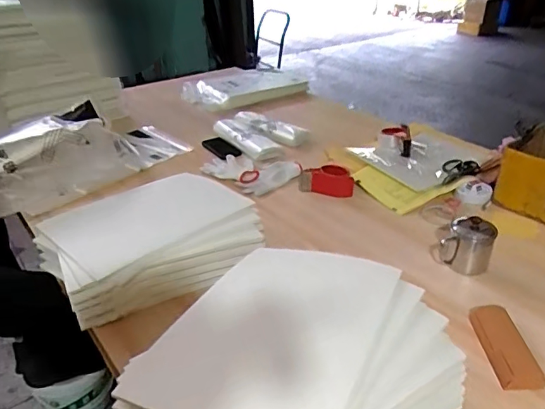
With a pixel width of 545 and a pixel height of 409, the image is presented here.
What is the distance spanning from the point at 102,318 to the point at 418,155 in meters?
1.027

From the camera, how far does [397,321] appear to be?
0.686 m

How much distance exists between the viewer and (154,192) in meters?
1.142

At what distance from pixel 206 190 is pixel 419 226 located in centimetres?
51.7

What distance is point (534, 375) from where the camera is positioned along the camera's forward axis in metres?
0.758

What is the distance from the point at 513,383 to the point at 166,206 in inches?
29.24

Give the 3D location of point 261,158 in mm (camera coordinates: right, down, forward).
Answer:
(-33, -141, 1498)

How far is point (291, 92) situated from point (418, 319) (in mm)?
1564

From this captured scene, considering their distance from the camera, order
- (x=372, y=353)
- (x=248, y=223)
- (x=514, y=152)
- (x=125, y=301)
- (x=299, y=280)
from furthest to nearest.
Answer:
1. (x=514, y=152)
2. (x=248, y=223)
3. (x=125, y=301)
4. (x=299, y=280)
5. (x=372, y=353)

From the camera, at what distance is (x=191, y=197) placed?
113.3cm

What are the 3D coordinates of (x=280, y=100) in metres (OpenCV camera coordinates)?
(0.033, -0.452, 2.113)

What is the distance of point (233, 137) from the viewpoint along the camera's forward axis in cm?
159.8

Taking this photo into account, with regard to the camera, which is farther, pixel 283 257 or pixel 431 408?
pixel 283 257

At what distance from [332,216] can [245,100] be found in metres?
0.956

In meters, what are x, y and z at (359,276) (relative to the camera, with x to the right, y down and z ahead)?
(0.135, 0.112, 0.755)

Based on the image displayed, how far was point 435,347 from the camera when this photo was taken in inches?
26.13

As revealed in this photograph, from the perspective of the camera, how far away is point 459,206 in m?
1.252

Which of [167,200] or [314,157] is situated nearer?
[167,200]

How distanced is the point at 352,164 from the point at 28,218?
2.861 ft

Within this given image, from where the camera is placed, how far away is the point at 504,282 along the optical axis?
99.8 cm

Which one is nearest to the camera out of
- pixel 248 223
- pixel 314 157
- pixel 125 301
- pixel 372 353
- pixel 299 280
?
pixel 372 353

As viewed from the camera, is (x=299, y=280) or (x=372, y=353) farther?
(x=299, y=280)

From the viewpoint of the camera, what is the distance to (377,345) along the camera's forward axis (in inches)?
25.46
